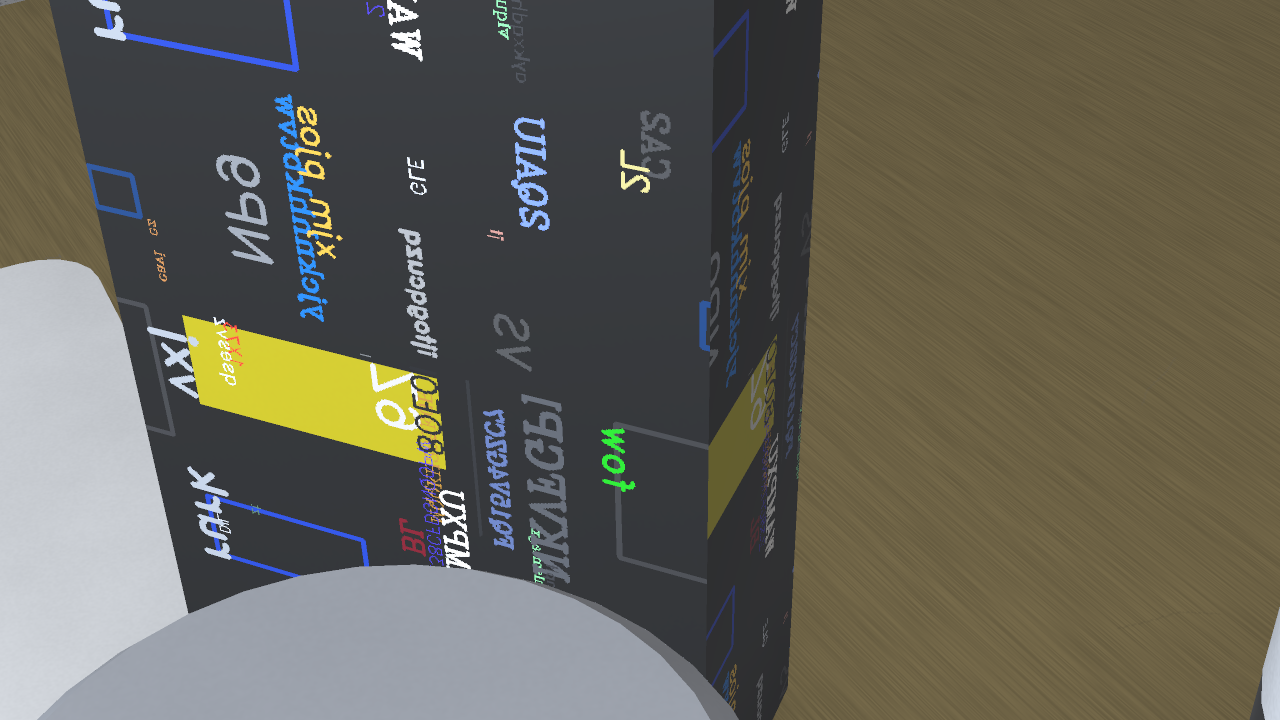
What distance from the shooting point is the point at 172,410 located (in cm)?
27.1

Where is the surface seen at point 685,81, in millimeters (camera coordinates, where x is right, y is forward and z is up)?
(5, 202, 31)

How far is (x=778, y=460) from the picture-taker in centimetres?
27.0

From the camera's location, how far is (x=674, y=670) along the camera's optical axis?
16.9 centimetres

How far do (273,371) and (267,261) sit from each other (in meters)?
0.019

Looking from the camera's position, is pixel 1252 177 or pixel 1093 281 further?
pixel 1252 177

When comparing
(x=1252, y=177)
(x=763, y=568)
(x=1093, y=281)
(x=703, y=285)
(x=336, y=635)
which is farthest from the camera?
(x=1252, y=177)

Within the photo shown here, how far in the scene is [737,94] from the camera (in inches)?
8.27

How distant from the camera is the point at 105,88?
0.782 ft

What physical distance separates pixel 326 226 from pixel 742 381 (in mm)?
59

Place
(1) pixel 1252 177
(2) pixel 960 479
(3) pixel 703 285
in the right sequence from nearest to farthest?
1. (3) pixel 703 285
2. (2) pixel 960 479
3. (1) pixel 1252 177

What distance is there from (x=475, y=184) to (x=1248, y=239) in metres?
0.265

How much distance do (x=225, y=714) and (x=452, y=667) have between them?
0.021 meters

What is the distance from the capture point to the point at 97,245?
43.4 cm

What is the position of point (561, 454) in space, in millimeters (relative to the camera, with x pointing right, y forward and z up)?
(-11, 243, -13)

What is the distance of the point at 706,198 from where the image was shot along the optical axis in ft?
0.689

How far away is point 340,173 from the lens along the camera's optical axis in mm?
230

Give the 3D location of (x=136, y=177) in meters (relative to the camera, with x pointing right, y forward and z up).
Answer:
(-0.069, 0.245, 0.025)

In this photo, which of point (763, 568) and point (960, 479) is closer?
point (763, 568)

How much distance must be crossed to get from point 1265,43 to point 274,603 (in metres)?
0.414

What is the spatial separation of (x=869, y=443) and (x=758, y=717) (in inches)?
3.48

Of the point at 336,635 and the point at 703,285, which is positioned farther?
the point at 703,285

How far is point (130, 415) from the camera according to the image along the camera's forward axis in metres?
0.380
